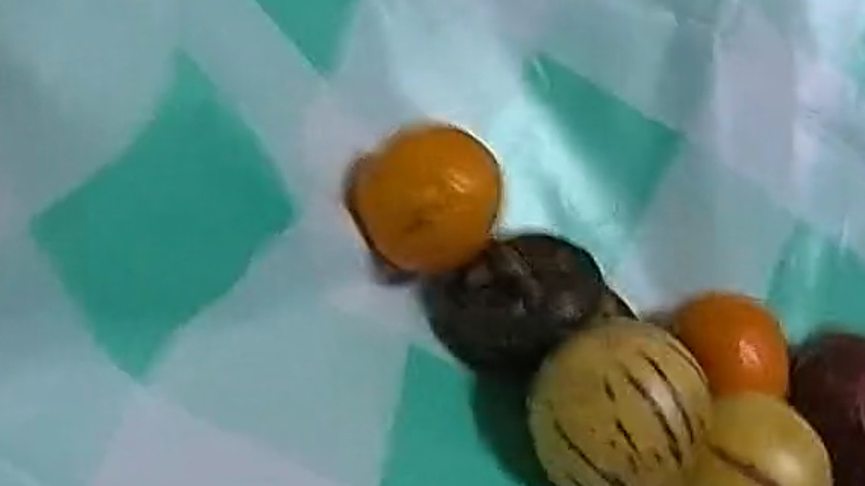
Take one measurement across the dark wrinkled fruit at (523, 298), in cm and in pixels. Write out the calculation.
Real span ≈ 4.6 cm
Opposite edges: (448, 347), (590, 256)
Span in the image = √((590 - 448)² + (347 - 256)²) = 169 px
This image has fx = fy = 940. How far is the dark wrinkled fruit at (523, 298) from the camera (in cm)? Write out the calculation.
Distance from the camera = focal length × real span / span in the image = 940 × 4.6 / 169 = 25.6 cm
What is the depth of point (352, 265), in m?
0.248
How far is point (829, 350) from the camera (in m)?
0.275
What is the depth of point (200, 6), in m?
0.207
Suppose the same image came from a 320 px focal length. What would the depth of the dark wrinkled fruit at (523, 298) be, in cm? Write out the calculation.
Distance from the camera = focal length × real span / span in the image = 320 × 4.6 / 169 = 8.7 cm
